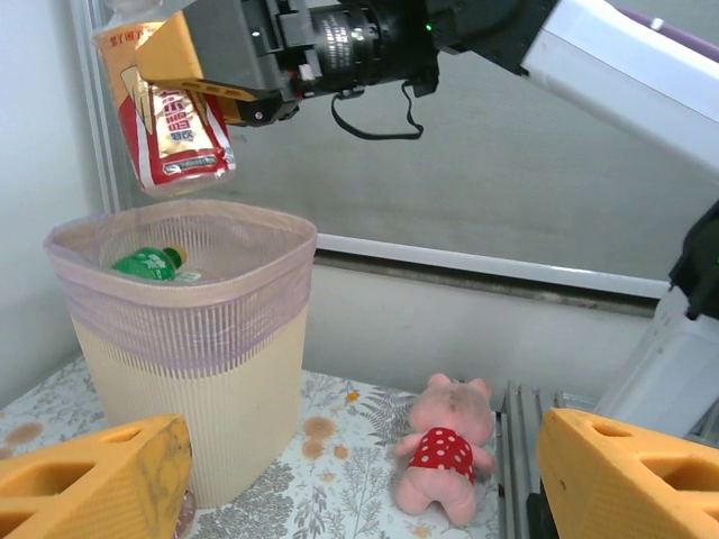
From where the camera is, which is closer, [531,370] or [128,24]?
[128,24]

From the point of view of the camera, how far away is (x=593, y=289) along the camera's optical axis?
698 mm

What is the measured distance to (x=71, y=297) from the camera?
0.43m

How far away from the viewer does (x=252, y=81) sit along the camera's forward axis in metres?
0.24

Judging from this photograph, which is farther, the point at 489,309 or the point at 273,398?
the point at 489,309

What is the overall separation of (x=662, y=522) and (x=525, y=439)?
663mm

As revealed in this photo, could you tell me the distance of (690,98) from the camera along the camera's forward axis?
0.857ft

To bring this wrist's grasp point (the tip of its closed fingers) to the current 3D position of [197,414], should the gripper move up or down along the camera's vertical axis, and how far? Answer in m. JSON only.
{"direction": "down", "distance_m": 0.111}

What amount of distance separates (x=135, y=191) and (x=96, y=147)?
103mm

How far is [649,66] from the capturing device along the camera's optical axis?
26.1cm

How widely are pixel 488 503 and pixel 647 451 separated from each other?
553mm

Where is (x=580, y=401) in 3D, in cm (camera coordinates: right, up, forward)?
(38.3, -22.4, 74.5)

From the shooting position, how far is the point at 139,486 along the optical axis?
0.07 meters

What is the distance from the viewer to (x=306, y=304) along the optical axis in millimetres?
542

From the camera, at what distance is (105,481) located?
6.6cm

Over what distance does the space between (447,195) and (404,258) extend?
129mm

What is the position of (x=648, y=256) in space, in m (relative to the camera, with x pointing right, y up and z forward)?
(0.446, 0.020, 0.665)

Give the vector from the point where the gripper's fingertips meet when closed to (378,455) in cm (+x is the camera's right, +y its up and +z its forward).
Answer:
(3.0, -22.0, 51.1)

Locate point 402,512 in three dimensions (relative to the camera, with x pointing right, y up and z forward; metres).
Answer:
(0.058, -0.290, 0.525)

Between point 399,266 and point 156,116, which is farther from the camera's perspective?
point 399,266

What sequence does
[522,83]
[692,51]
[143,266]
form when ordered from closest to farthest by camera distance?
[692,51] < [143,266] < [522,83]

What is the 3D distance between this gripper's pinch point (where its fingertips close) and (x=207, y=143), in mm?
219

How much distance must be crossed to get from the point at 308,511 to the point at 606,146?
0.62m

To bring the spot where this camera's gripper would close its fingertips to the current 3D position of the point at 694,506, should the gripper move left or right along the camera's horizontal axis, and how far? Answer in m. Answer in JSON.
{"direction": "right", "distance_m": 0.042}

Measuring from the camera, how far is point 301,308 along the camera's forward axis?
526 millimetres

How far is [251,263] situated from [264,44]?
1.326 ft

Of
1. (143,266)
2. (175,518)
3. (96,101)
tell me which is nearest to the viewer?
(175,518)
